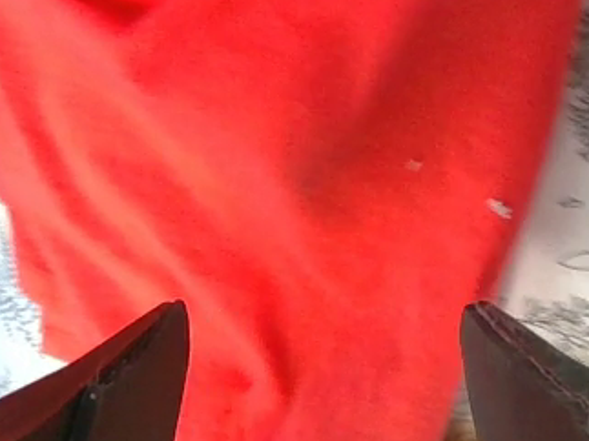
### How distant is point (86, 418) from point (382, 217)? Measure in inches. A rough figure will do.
4

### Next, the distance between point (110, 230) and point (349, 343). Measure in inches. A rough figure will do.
4

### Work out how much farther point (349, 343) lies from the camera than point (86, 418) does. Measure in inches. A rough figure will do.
4

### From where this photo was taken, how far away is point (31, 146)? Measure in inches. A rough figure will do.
9

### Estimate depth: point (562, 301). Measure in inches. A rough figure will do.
7

